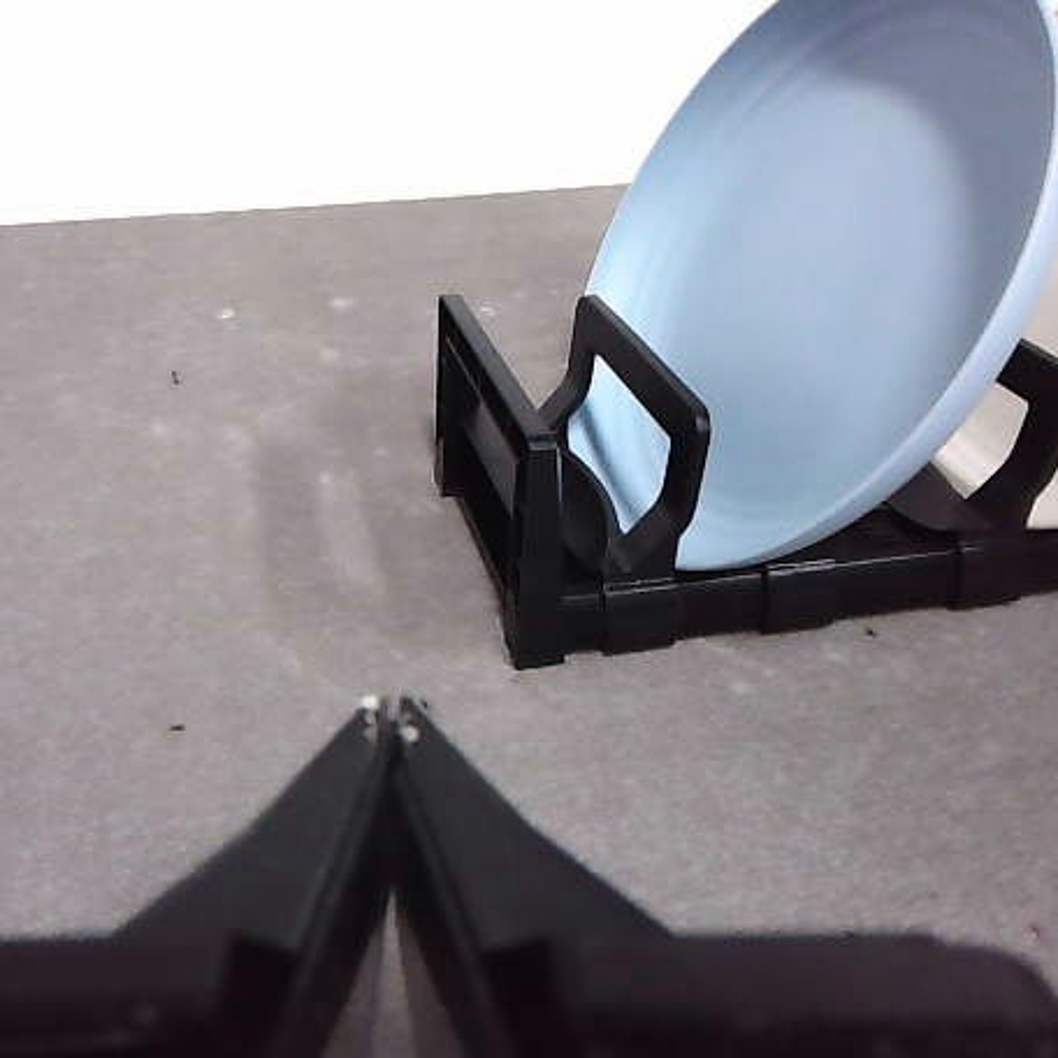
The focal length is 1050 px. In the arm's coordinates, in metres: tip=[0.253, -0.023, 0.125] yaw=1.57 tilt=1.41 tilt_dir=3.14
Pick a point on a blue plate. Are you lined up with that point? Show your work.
Blue plate: pixel (827, 251)
Spot straight below the gripper: below the picture
Gap right in the picture: about 0.143 m
Gap up in the picture: about 0.238 m
Picture right, in the arm's axes = (cos(yaw), sin(yaw)) = (cos(1.57), sin(1.57)) = (0.001, 1.000)
Picture up, in the arm's axes = (-sin(yaw), cos(yaw)) = (-1.000, 0.001)
Move = gap right * picture right + gap up * picture up = 0.143 * (0.001, 1.000) + 0.238 * (-1.000, 0.001) = (-0.238, 0.143) m
New position = tip + move = (0.253, -0.023) + (-0.238, 0.143) = (0.015, 0.120) m
Distance to move = sqrt((-0.238)^2 + 0.143^2) = 0.278 m
Lined up (within 0.02 m)? 0.278 >= 0.02, so no
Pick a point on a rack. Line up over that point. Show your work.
Rack: pixel (585, 583)
Spot straight below the gripper: below the picture
Gap right in the picture: about 0.060 m
Gap up in the picture: about 0.171 m
Picture right, in the arm's axes = (cos(yaw), sin(yaw)) = (cos(1.57), sin(1.57)) = (0.001, 1.000)
Picture up, in the arm's axes = (-sin(yaw), cos(yaw)) = (-1.000, 0.001)
Move = gap right * picture right + gap up * picture up = 0.060 * (0.001, 1.000) + 0.171 * (-1.000, 0.001) = (-0.171, 0.060) m
New position = tip + move = (0.253, -0.023) + (-0.171, 0.060) = (0.082, 0.037) m
Distance to move = sqrt((-0.171)^2 + 0.060^2) = 0.181 m
Lined up already (within 0.02 m)? 0.181 >= 0.02, so no
